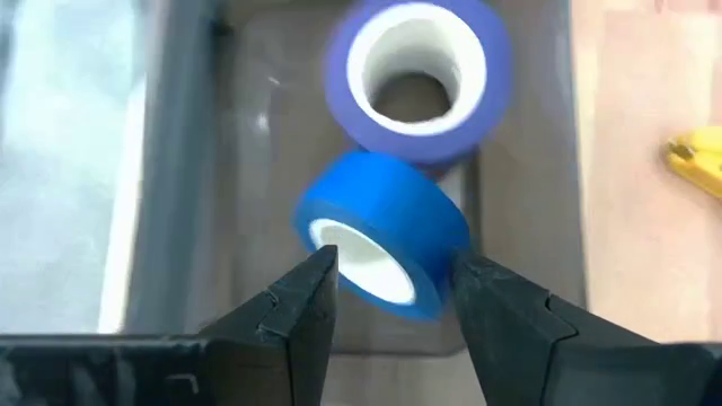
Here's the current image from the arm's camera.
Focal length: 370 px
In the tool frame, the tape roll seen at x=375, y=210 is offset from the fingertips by 0.7 centimetres to the left, 2.0 centimetres up and 0.3 centimetres back.
